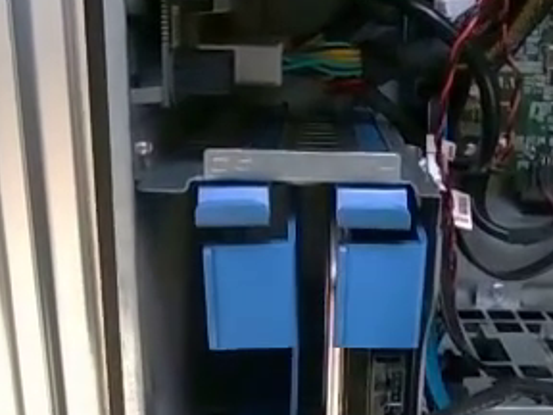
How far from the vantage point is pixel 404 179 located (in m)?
0.17

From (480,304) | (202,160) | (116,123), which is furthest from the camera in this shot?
(480,304)

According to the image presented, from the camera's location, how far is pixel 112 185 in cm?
16.1

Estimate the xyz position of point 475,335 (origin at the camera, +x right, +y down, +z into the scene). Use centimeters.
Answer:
(8.1, 5.2, 30.4)

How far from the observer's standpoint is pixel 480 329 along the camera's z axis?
308 millimetres

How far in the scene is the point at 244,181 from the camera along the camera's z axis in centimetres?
17.3

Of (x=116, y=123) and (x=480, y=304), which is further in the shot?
(x=480, y=304)

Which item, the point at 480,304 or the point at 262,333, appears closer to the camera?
the point at 262,333

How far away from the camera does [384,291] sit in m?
0.18

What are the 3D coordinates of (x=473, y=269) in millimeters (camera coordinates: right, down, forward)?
(86, 27, 328)

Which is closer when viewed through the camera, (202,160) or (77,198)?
(202,160)

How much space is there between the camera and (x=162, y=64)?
0.590 ft

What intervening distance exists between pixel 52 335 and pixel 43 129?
0.10 m

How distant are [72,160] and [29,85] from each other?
3.6 cm

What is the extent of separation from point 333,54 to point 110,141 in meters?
0.10

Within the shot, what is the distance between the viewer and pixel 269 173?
171 mm

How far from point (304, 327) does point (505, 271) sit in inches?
5.91

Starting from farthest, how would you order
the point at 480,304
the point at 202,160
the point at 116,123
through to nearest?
the point at 480,304
the point at 202,160
the point at 116,123

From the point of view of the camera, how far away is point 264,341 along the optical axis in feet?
0.59

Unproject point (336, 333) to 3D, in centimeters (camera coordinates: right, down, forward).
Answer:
(1.4, 3.0, 18.0)

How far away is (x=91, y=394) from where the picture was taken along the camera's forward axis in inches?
14.57

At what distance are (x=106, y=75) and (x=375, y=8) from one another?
0.12m

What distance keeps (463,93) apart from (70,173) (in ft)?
0.59
